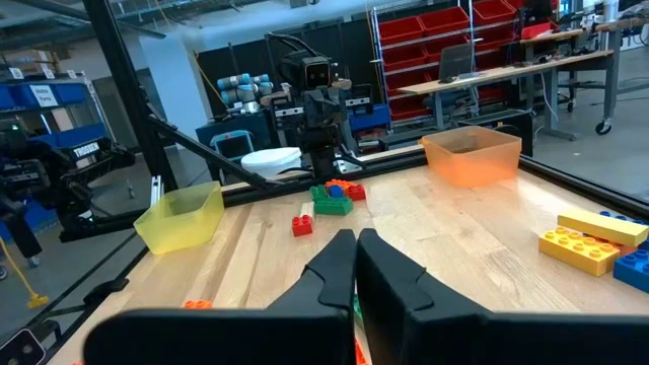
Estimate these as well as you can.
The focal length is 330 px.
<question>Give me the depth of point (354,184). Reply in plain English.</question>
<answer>The z-distance from the camera to point (354,184) is 2.4 ft.</answer>
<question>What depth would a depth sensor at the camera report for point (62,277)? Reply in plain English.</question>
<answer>Relative to the camera, point (62,277) sits at a depth of 8.4 ft.</answer>
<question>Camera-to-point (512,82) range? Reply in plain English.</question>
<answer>Point (512,82) appears at a camera distance of 12.7 ft.</answer>
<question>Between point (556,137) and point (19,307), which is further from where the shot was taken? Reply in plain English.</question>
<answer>In terms of distance to the camera, between point (19,307) and point (556,137) the larger belongs to point (556,137).</answer>
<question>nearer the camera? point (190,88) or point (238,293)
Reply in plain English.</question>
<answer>Comparing point (190,88) with point (238,293), the nearer to the camera is point (238,293).</answer>
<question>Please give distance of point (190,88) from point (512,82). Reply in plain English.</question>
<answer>The 3D distance between point (190,88) and point (512,82) comes to 14.6 ft.</answer>
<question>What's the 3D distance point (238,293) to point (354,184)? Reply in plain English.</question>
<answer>The distance from point (238,293) to point (354,184) is 1.3 ft.</answer>
